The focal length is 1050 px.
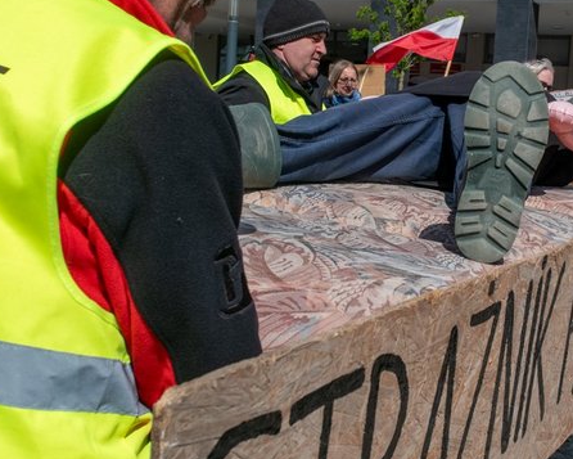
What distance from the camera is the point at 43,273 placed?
1.19 m

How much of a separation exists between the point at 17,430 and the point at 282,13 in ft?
12.2

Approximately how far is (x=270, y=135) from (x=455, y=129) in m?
0.60

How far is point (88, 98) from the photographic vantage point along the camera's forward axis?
114 centimetres

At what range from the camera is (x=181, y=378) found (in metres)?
1.21

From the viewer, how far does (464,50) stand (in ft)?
89.9

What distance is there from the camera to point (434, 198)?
2863 millimetres

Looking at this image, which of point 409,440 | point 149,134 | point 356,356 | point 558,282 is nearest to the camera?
point 149,134

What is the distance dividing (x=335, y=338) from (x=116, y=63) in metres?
0.43

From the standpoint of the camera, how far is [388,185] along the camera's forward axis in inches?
118

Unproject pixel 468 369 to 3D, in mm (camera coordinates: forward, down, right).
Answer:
(1807, 242, 314)

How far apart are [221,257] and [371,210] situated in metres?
1.46

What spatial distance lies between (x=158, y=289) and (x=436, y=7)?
2443cm

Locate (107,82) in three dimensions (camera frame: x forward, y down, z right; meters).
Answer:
(1.14, -0.16, -0.20)

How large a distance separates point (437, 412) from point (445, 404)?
33mm

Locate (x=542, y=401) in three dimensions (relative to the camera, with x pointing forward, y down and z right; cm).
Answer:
(235, 39, 58)

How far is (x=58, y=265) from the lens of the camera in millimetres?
1184

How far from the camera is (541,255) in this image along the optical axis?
2.15 m

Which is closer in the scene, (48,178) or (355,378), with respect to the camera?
(48,178)

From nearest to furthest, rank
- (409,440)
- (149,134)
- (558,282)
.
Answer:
(149,134) < (409,440) < (558,282)

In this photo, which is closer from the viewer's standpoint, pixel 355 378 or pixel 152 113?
pixel 152 113

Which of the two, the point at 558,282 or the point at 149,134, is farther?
the point at 558,282

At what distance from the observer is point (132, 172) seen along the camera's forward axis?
3.77 ft
